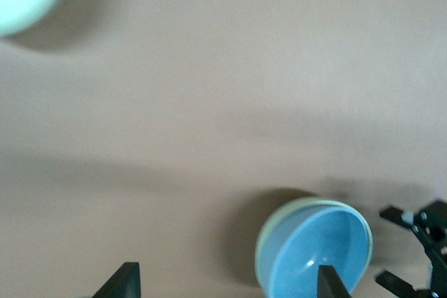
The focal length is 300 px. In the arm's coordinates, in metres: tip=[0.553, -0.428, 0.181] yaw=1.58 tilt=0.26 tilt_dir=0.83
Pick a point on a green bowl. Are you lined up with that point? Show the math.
Green bowl: pixel (265, 245)
Going straight down, the gripper lands at: (207, 182)
Gap right in the picture ≈ 0.054 m
Gap up in the picture ≈ -0.059 m
Picture right, in the arm's axes = (cos(yaw), sin(yaw)) = (cos(1.58), sin(1.58)) = (-0.009, 1.000)
Picture up, in the arm's axes = (-sin(yaw), cos(yaw)) = (-1.000, -0.009)
Move = gap right * picture right + gap up * picture up = 0.054 * (-0.009, 1.000) + (-0.059) * (-1.000, -0.009) = (0.059, 0.055) m
Target = tip + move = (0.553, -0.428) + (0.059, 0.055) = (0.612, -0.373) m
Distance to move = sqrt(0.059^2 + 0.055^2) = 0.081 m
Lined up (within 0.02 m)? 0.081 >= 0.02, so no
